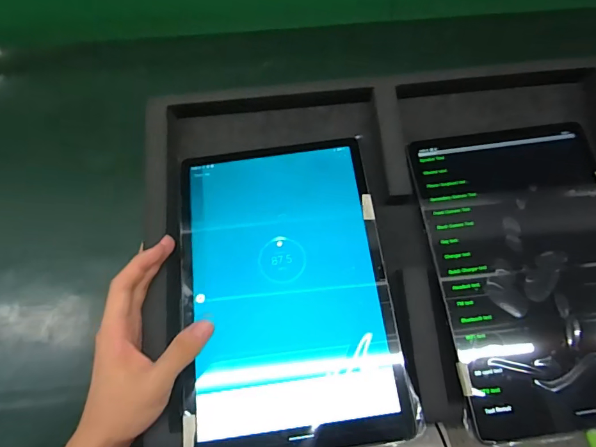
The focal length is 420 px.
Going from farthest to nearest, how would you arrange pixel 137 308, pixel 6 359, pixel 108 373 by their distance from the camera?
pixel 6 359, pixel 137 308, pixel 108 373

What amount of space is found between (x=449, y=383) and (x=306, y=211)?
17.9 centimetres

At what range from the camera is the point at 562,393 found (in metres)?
0.293

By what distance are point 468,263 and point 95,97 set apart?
385mm

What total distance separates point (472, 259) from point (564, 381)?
109mm

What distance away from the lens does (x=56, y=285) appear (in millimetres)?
384

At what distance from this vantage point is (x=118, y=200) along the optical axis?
40.6 cm

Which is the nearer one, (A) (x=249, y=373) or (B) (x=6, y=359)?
(A) (x=249, y=373)

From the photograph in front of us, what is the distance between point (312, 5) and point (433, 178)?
0.894ft

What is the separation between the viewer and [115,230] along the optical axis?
15.67 inches

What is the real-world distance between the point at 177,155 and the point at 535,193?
0.321 meters

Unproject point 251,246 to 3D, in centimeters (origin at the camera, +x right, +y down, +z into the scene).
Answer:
(-3.8, 1.9, 35.4)

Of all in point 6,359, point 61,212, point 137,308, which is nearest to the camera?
point 137,308

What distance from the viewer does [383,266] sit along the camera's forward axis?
34.0 centimetres

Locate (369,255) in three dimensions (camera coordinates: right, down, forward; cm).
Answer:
(6.0, 2.7, 34.3)

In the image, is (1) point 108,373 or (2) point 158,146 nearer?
(1) point 108,373

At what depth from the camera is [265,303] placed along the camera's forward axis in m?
0.335

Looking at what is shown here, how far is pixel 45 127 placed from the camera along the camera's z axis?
421mm

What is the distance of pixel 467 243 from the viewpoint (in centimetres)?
34.4

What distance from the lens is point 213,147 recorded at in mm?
394

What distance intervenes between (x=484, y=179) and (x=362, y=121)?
12.3cm

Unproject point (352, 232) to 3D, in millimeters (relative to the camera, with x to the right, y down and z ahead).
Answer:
(47, 8, 352)

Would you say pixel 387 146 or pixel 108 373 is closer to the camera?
pixel 108 373
